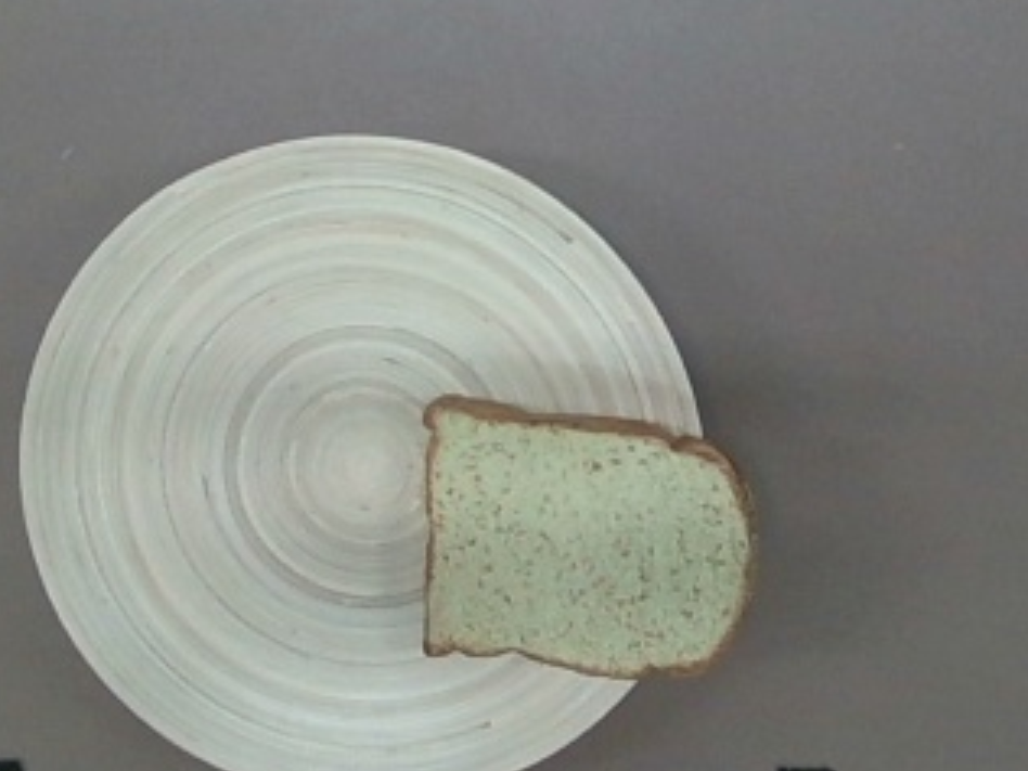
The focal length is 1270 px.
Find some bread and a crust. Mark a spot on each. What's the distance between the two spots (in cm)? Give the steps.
Bread: at (593, 538), depth ~ 53.0 cm
Crust: at (450, 401), depth ~ 55.2 cm
Difference in the image plane ~ 8.2 cm
Depth difference = 55.2 - 53.0 = 2.2 cm
Straight-line distance = sqrt(difference in the image plane**2 + depth difference**2) = sqrt(8.2**2 + 2.2**2) = 8.5 cm
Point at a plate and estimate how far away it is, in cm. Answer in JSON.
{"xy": [248, 352], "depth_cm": 56.1}
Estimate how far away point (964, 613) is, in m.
0.580
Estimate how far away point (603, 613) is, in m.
0.532
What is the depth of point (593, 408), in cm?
54.7
